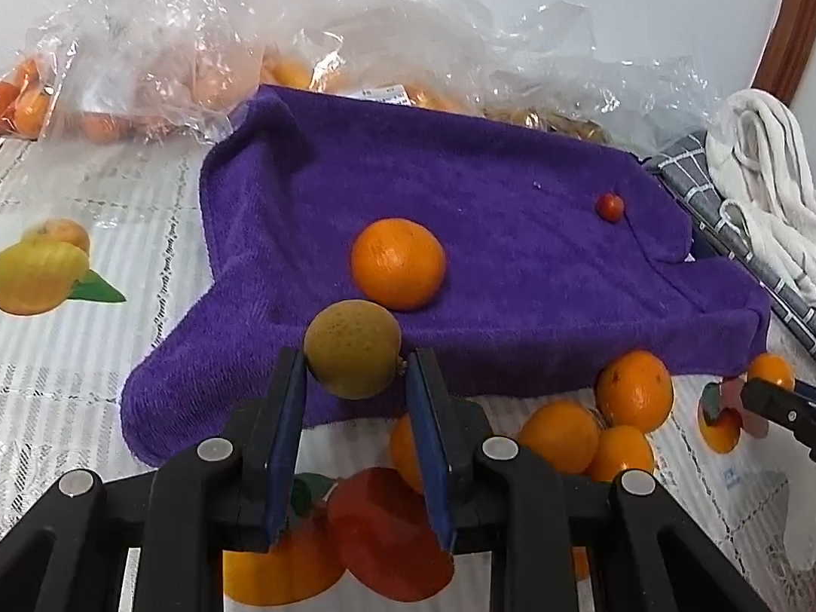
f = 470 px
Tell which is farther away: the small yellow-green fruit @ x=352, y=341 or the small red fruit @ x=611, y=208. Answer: The more distant is the small red fruit.
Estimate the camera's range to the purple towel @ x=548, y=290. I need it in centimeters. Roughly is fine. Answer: Depth: 25 centimeters.
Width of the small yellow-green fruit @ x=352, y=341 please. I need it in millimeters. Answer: I'd put it at 25 millimeters.
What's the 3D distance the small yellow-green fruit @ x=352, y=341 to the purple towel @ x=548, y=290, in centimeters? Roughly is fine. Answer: Close to 17 centimeters.
